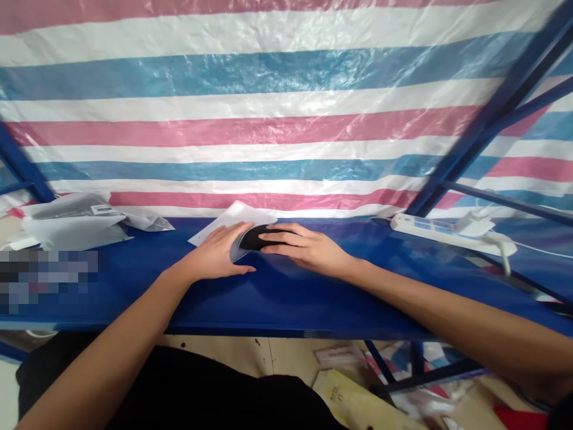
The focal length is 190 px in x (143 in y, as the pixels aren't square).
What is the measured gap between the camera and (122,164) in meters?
0.434

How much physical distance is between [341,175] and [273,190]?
19.0 centimetres

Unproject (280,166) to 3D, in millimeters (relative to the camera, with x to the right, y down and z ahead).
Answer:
(-20, -180, 543)

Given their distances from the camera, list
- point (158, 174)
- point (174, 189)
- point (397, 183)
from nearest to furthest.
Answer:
point (158, 174) → point (174, 189) → point (397, 183)

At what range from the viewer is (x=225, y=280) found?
37.3cm

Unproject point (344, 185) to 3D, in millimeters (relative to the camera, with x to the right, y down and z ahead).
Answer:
(153, -113, 600)

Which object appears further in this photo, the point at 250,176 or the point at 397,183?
the point at 397,183

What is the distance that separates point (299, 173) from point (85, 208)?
1.905 ft

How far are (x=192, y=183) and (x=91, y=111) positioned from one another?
12.39 inches

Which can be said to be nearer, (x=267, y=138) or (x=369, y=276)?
(x=369, y=276)

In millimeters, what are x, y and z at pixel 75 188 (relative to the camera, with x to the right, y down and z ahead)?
(-657, -112, 439)

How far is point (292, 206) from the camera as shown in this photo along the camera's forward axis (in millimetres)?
623

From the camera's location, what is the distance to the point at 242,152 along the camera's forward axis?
0.482 m

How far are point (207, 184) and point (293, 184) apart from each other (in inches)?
10.19

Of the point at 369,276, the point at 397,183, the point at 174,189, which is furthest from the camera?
the point at 397,183

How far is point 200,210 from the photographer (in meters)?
0.603

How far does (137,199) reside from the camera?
0.530 m

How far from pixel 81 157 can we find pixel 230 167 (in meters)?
0.428

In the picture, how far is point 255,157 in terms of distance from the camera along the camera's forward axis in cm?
49.8

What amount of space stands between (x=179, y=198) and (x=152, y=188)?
0.303 feet

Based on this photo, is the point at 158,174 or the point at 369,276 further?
the point at 158,174

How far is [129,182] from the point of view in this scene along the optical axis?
0.477 m

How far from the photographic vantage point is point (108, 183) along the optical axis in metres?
0.461
